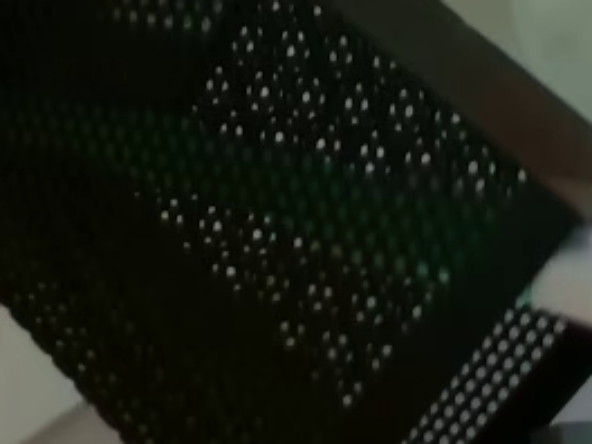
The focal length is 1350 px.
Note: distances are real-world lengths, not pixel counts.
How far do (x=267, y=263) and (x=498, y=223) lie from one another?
3.5 cm

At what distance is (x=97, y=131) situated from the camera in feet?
0.68

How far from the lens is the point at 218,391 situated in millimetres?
196

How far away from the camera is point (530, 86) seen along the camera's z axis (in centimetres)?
23.4

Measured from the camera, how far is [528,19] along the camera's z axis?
372 millimetres

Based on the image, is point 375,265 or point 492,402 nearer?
point 375,265

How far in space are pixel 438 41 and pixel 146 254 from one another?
0.184 ft

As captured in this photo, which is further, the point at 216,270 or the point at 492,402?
the point at 492,402

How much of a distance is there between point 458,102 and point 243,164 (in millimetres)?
32

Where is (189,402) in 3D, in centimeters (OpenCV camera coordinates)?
(-1.6, 2.7, 19.9)

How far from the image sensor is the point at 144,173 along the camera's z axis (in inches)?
7.99

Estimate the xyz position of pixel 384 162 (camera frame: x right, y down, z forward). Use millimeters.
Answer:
(12, -8, 184)

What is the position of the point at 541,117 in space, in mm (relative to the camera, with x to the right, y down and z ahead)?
(38, -16, 213)

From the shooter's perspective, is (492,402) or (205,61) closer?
(205,61)

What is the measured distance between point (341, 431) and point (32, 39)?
79mm

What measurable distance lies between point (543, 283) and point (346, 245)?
0.03 meters

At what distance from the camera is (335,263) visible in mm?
187

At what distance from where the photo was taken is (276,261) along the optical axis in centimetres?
19.2

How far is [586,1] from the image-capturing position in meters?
0.40

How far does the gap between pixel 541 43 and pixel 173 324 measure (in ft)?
0.68

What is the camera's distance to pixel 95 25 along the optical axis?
20.8cm
